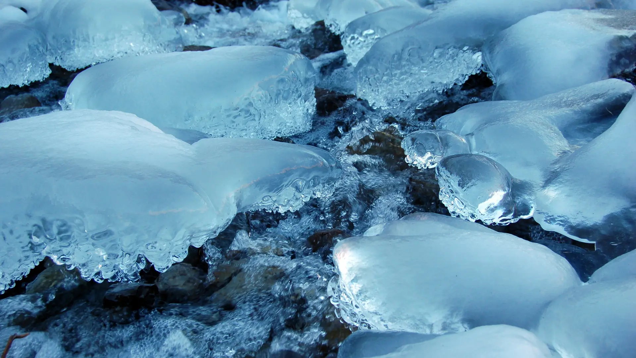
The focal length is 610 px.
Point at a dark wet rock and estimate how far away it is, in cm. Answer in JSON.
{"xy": [55, 280], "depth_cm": 105.4}
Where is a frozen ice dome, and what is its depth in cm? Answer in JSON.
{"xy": [207, 89], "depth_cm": 124.0}
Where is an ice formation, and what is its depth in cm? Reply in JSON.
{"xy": [445, 277], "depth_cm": 82.0}
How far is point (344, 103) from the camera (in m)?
1.52
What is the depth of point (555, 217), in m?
1.01
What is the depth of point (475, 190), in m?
1.01
